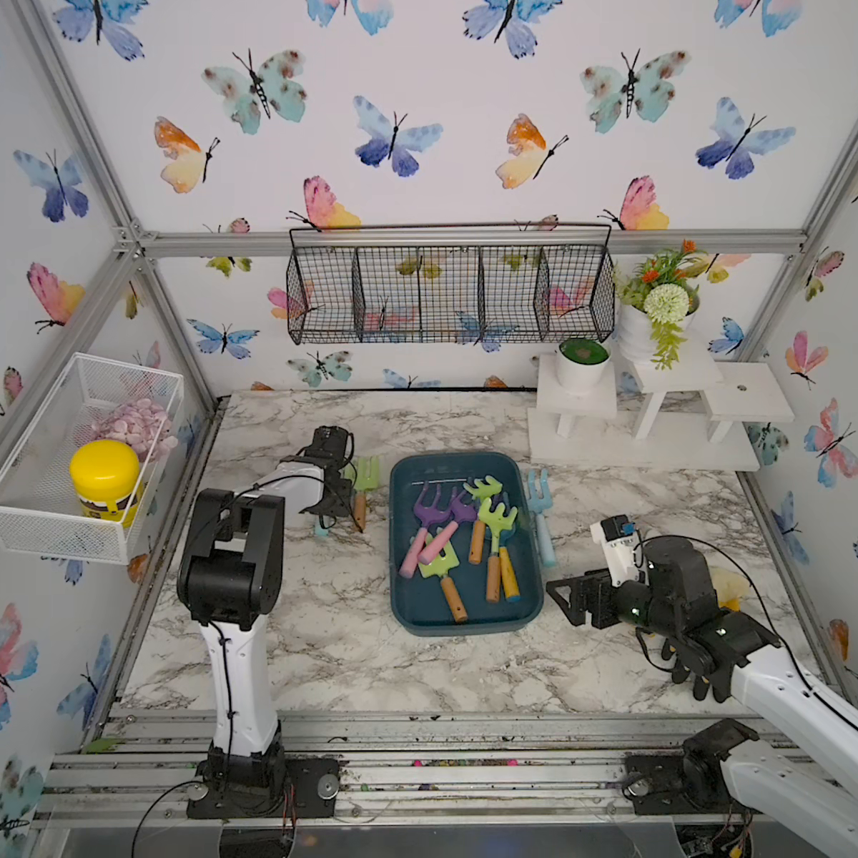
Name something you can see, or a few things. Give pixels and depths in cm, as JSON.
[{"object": "teal plastic storage box", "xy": [422, 605], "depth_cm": 91.6}, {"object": "purple fork pink handle", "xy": [427, 515], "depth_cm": 103.4}, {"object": "purple rake pink handle", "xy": [462, 510], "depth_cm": 103.9}, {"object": "teal rake yellow handle", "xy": [510, 587], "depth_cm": 92.8}, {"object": "white tiered plant stand", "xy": [648, 417], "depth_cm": 109.3}, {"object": "small white pot", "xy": [582, 362], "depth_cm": 97.4}]
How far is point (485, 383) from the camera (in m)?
1.28
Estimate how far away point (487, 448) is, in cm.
115.4
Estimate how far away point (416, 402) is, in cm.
125.0
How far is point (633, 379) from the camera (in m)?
0.97
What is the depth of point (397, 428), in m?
1.19
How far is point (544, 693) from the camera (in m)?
0.84
